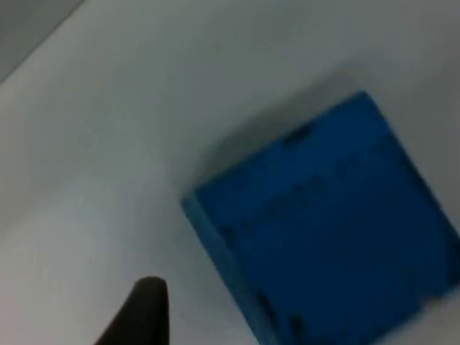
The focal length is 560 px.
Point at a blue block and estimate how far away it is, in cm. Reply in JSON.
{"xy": [329, 240], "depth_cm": 12.3}
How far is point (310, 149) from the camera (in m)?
0.13
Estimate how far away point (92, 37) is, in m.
0.18
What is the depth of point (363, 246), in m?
0.12
